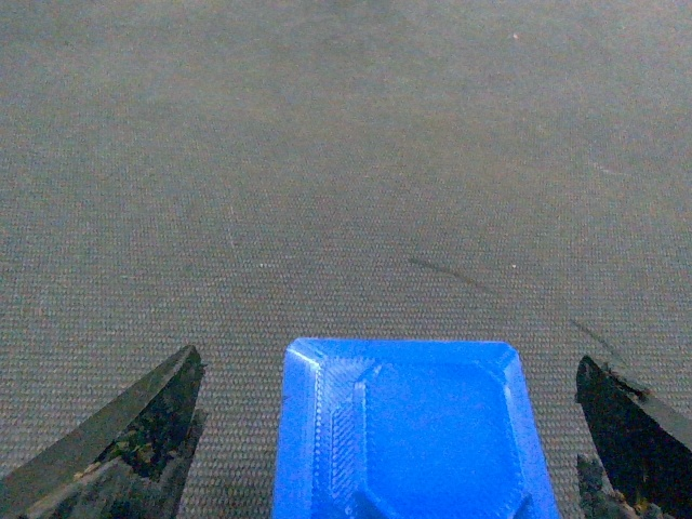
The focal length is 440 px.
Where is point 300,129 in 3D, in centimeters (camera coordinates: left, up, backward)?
(3.1, 7.9, -24.4)

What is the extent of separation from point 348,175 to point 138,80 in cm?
15.2

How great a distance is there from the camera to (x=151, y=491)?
7.4 centimetres

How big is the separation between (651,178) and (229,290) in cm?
22.9

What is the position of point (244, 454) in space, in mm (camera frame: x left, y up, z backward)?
(35, -57, -136)

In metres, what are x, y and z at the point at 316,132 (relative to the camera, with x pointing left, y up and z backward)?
(0.022, 0.077, -0.243)

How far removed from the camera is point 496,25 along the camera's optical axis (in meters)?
0.362

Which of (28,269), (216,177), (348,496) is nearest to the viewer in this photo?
(348,496)

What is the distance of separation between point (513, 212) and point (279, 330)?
0.127 metres

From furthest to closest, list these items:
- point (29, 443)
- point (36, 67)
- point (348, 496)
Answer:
point (36, 67) → point (29, 443) → point (348, 496)

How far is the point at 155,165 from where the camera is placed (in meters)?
0.216

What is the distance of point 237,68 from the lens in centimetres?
28.2

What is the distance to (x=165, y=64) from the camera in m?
0.280

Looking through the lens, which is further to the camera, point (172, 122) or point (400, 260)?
point (172, 122)

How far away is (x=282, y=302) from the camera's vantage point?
17.1 cm

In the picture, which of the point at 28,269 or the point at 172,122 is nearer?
the point at 28,269

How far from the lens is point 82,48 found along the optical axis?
0.286m

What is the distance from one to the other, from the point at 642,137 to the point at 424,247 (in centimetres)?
17.6

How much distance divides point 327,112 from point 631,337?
0.634ft

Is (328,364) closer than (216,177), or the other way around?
(328,364)

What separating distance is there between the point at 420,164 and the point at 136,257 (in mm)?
144

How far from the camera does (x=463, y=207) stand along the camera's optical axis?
213 millimetres

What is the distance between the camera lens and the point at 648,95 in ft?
0.988
